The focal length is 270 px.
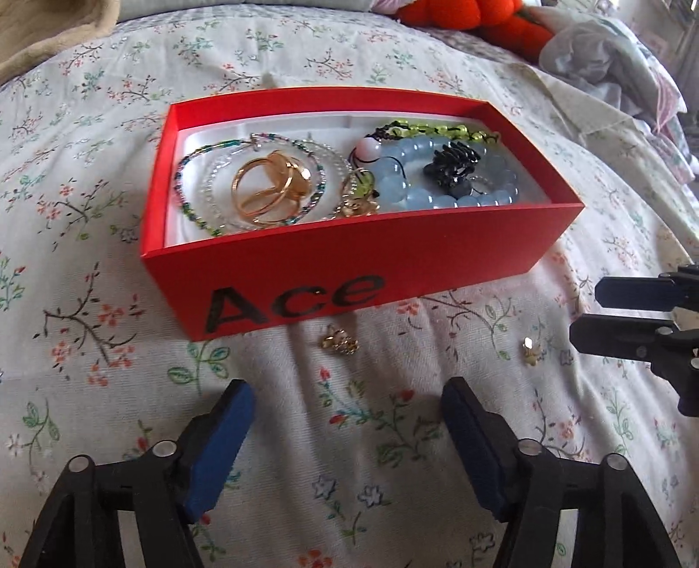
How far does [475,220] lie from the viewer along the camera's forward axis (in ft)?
0.342

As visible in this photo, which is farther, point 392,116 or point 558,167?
point 558,167

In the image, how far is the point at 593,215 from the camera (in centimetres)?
23.3

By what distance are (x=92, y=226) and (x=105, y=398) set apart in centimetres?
9.6

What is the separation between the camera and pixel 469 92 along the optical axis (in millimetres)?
349

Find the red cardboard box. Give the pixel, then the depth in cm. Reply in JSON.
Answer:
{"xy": [350, 267], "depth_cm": 10.7}

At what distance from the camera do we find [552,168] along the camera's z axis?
132 mm

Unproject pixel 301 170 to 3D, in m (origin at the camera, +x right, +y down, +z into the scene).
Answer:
(-0.017, -0.045, 0.108)

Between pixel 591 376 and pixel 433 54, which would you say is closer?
pixel 591 376

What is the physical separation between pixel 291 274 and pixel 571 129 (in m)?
0.517

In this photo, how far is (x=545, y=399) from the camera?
0.127 m

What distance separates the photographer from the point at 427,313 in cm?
14.0

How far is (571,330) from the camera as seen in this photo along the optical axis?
124 millimetres

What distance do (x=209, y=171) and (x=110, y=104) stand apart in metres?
0.271

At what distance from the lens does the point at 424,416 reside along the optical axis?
0.380 ft

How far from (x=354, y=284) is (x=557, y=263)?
14.7 cm

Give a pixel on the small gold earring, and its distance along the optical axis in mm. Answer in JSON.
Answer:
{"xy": [340, 342], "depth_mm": 130}

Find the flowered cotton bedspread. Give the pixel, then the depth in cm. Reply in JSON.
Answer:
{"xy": [109, 350], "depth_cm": 10.3}

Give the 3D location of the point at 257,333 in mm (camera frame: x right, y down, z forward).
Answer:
(-38, 16, 127)

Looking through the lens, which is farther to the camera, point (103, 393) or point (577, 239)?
point (577, 239)
